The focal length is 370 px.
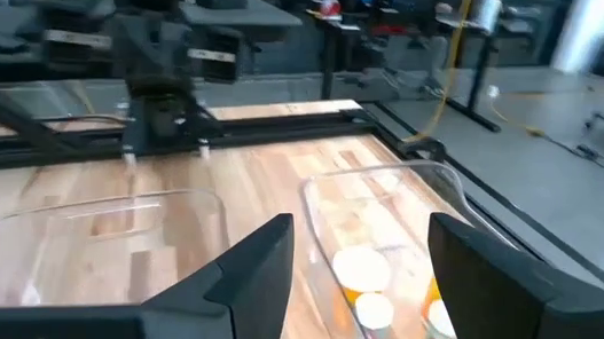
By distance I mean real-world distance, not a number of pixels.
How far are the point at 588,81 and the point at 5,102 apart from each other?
5456 millimetres

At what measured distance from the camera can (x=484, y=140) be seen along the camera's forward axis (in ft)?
8.852

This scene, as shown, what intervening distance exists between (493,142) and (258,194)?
2.627 metres

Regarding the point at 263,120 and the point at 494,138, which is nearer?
the point at 263,120

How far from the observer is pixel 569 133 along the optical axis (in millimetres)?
2895

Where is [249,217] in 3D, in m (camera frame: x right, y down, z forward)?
(-0.065, 0.059, 0.475)

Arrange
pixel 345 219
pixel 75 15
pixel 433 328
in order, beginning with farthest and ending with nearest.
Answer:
pixel 345 219 > pixel 75 15 > pixel 433 328

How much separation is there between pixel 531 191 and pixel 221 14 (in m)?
2.021

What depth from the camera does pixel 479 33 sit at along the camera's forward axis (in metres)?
2.453

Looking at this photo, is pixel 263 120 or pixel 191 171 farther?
pixel 263 120

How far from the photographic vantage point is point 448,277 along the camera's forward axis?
3.52 inches

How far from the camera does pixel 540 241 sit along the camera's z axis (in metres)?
1.746

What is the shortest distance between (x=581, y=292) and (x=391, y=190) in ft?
1.597

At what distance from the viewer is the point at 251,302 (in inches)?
2.72

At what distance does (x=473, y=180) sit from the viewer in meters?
2.193

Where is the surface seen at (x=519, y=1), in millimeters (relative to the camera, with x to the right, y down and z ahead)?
(2499, -1930, 4023)

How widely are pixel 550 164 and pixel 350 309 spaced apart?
107.62 inches

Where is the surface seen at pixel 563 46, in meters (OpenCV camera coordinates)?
(3.278, -1.547, 4.359)

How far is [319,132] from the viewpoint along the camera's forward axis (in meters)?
0.673

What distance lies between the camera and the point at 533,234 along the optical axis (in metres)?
1.788

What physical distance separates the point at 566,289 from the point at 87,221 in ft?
1.619

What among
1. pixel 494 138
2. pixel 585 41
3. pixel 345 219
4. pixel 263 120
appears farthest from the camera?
pixel 585 41
